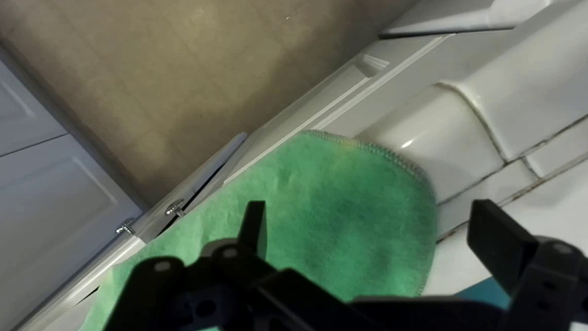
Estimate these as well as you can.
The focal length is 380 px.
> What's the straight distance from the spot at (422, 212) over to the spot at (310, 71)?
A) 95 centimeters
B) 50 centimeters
A) 95 centimeters
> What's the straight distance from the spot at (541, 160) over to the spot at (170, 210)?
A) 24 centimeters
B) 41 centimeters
B) 41 centimeters
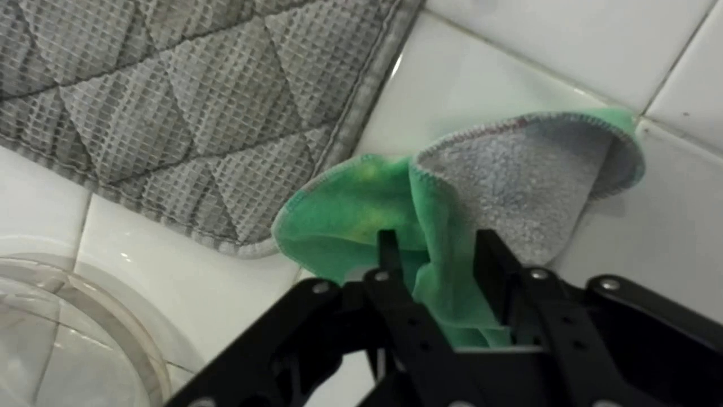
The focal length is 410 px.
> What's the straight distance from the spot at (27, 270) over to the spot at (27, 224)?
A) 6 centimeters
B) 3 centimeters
B) 3 centimeters
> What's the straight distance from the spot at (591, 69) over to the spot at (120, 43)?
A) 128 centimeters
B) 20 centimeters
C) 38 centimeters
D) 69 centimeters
B) 20 centimeters
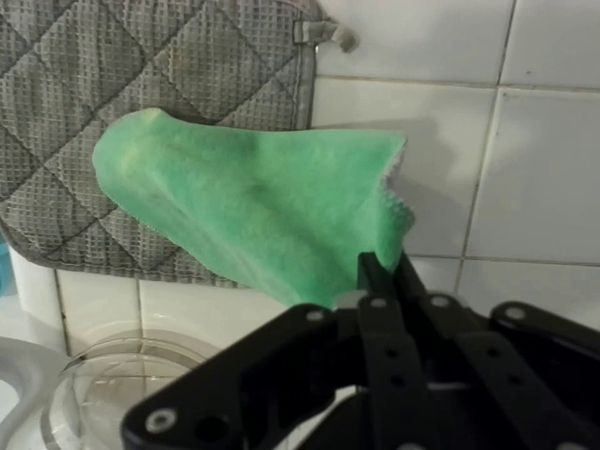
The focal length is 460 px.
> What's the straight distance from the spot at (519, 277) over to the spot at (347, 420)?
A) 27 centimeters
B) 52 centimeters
A) 27 centimeters
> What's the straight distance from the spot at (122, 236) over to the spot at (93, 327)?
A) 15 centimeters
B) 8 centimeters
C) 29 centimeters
B) 8 centimeters
